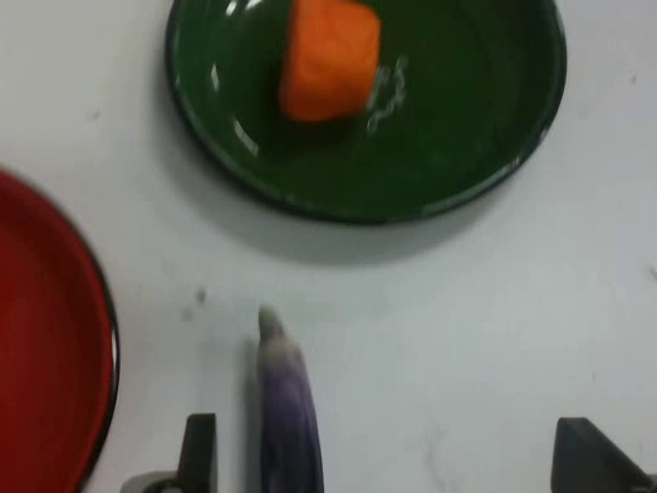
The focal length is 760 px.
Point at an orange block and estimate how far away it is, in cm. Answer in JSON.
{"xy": [329, 57], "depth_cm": 39.9}
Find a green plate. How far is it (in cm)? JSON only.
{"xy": [456, 151], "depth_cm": 43.4}
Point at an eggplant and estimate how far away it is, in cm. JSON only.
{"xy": [292, 429], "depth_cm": 35.5}
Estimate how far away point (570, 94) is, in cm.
45.1
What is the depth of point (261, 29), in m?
0.466
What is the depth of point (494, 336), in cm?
40.1
